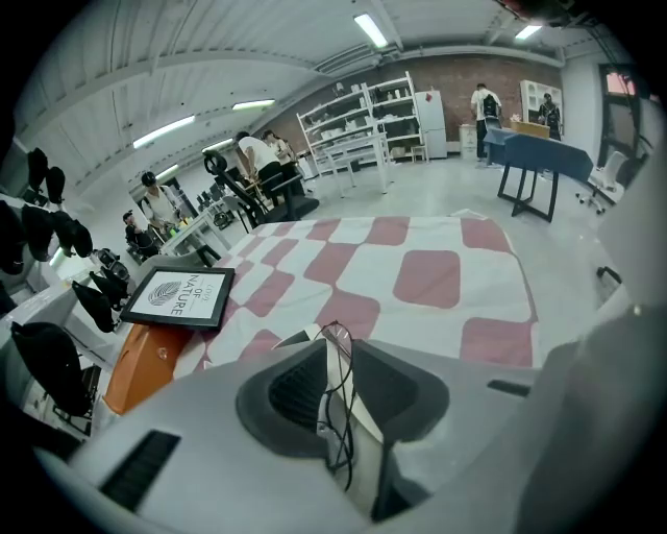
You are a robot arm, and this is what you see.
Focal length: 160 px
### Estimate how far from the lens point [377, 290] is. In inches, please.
7.1

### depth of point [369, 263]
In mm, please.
216

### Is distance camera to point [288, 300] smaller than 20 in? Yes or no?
yes

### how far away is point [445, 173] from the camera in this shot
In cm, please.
211.9

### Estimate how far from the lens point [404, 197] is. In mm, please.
1817

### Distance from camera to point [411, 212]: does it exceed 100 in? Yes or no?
no

